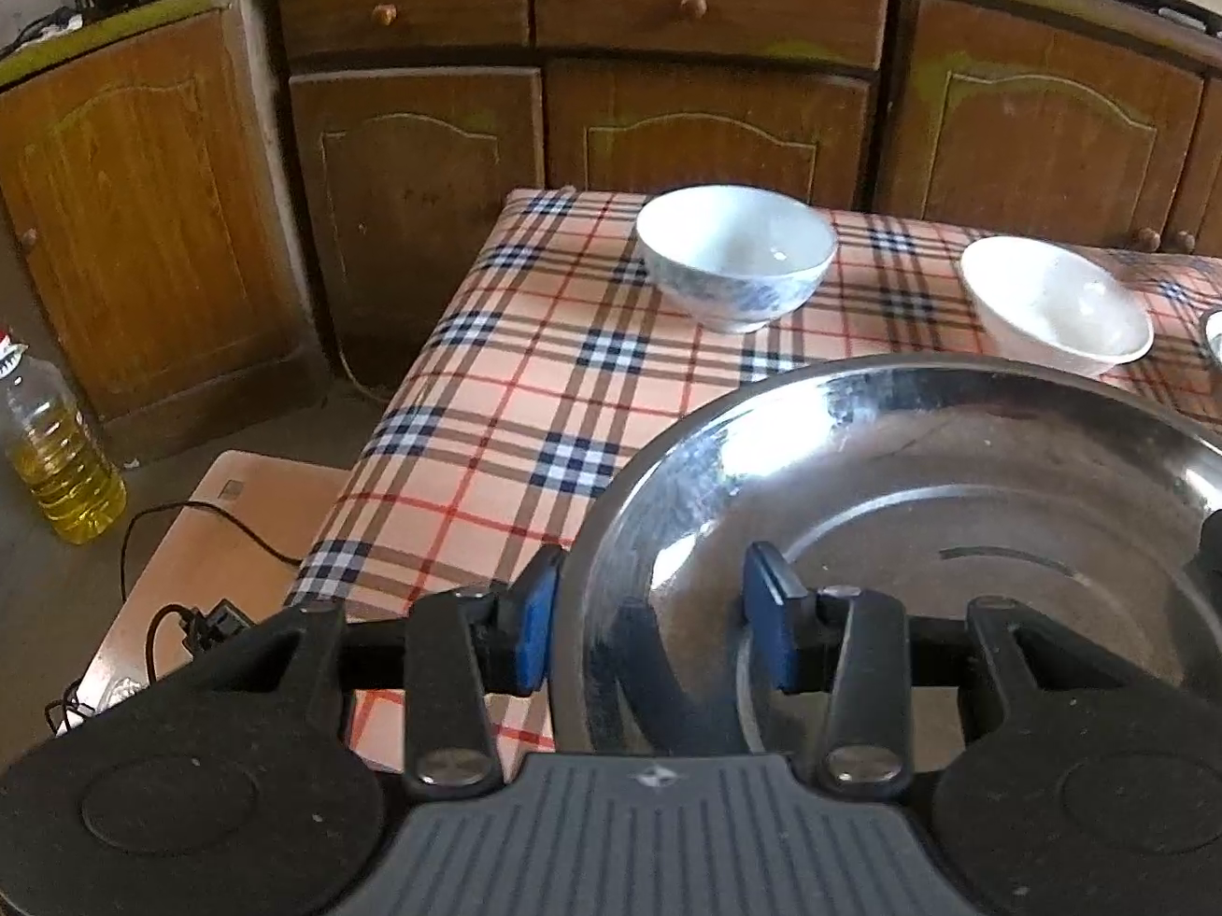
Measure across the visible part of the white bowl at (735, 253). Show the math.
Actual span: about 12.1 cm
Edges: (643, 259), (831, 259)
Apparent span = 831 - 643 = 188 px
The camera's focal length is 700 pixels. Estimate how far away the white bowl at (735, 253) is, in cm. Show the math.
Depth = focal length * actual span / apparent span = 700 * 12.1 / 188 = 45.1 cm
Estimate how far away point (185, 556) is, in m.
0.445
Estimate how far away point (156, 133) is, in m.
0.684
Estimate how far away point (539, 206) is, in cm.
59.9
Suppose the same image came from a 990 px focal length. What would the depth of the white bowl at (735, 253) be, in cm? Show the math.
Depth = focal length * actual span / apparent span = 990 * 12.1 / 188 = 63.7 cm
